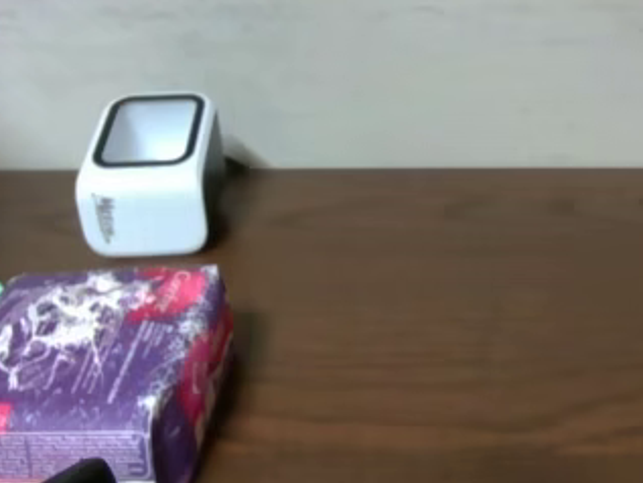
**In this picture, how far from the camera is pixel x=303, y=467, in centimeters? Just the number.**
31.3

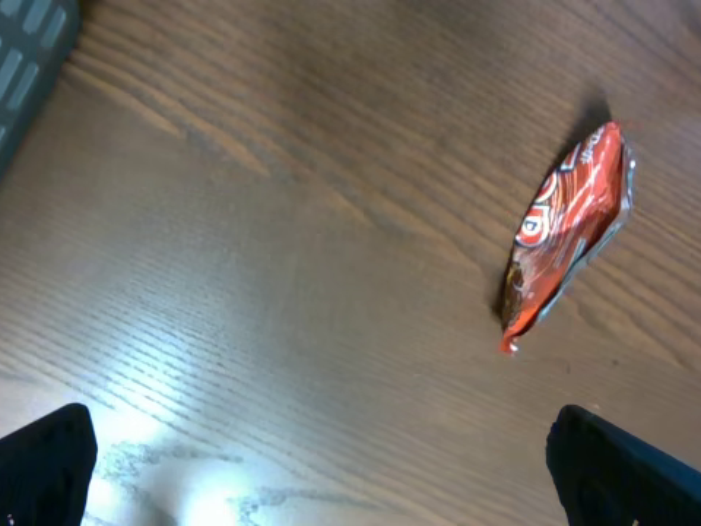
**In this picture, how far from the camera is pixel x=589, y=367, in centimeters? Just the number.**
36.4

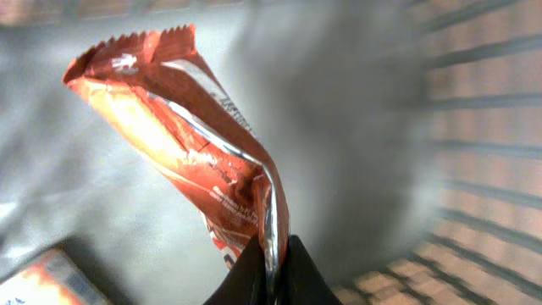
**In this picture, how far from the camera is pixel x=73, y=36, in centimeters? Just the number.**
16.5

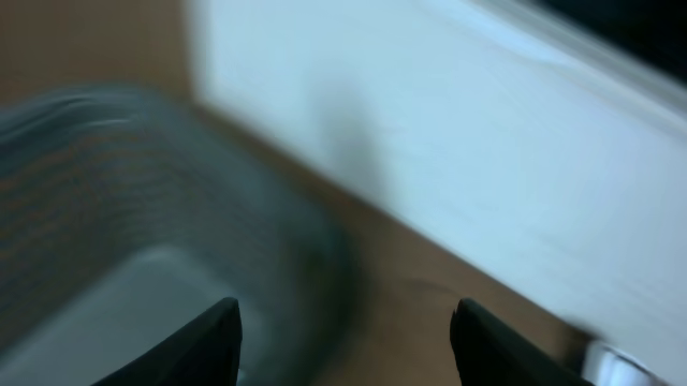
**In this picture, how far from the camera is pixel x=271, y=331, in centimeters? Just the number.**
44.8

